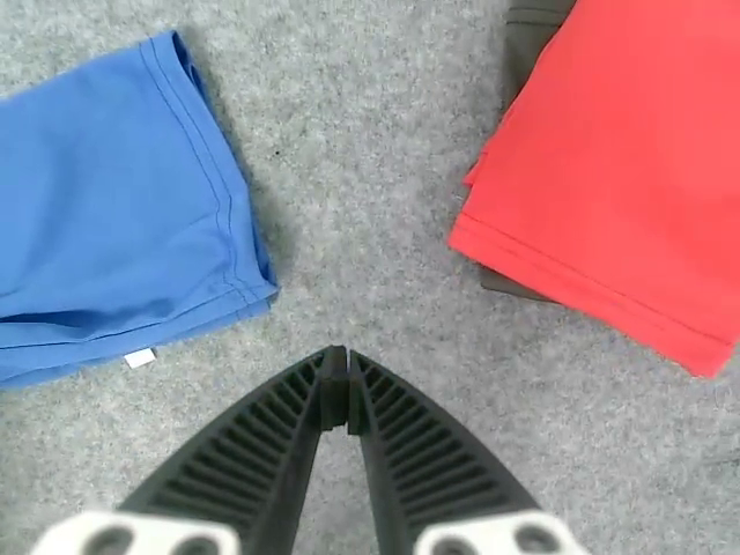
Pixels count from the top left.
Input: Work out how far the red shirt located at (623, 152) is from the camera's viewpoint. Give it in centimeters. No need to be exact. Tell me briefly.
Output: The estimated depth of the red shirt located at (623, 152) from the camera is 25 cm.
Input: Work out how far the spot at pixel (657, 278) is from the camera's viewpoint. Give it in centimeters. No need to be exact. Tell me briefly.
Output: The estimated depth of the spot at pixel (657, 278) from the camera is 25 cm.
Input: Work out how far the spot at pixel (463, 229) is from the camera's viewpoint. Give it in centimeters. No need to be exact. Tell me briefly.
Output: The estimated depth of the spot at pixel (463, 229) from the camera is 26 cm.
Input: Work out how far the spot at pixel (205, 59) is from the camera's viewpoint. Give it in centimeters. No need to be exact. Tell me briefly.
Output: The estimated depth of the spot at pixel (205, 59) from the camera is 28 cm.
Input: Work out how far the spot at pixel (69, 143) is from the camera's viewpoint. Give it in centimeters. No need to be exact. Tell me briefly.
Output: The estimated depth of the spot at pixel (69, 143) from the camera is 27 cm.
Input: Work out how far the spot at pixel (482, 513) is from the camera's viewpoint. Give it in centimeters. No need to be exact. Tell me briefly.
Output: The estimated depth of the spot at pixel (482, 513) from the camera is 8 cm.
